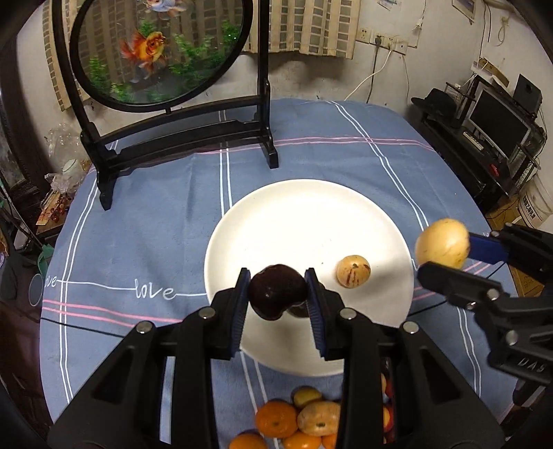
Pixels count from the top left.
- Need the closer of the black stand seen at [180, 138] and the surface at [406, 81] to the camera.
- The black stand seen at [180, 138]
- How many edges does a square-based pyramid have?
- Eight edges.
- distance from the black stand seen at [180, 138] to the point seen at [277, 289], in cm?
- Around 35.5 cm
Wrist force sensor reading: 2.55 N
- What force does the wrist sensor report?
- 2.55 N
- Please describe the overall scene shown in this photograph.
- A black gripper holds a dark, rounded object above a white plate on a table covered with a blue patterned cloth. Another black robotic arm reaches in from the right with a yellowish object at its tip, and assorted fruit-like items lie at the bottom of the view. A dark-framed oval panel with a floral design stands at the back, near a light-coloured wall with cables.
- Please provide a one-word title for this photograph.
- Grasping
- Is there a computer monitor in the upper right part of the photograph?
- Yes, there is.
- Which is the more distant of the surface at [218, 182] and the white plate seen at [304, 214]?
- The surface at [218, 182]
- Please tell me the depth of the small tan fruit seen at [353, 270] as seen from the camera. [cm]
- Around 22.1 cm
